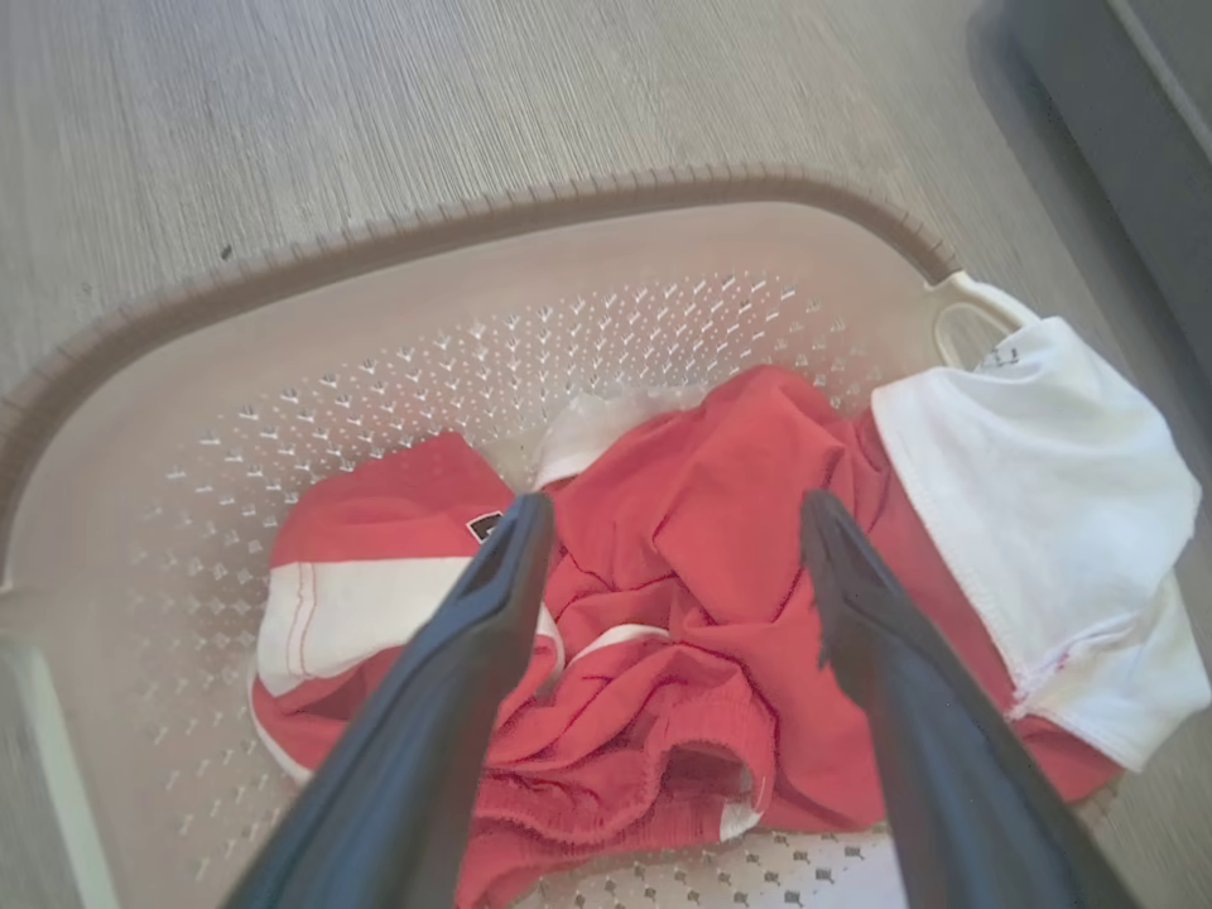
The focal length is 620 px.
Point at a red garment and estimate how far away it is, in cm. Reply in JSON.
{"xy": [691, 730], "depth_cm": 20.1}
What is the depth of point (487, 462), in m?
0.267
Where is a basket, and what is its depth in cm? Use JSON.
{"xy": [427, 326], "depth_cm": 20.1}
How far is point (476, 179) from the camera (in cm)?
35.2
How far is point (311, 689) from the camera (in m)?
0.206
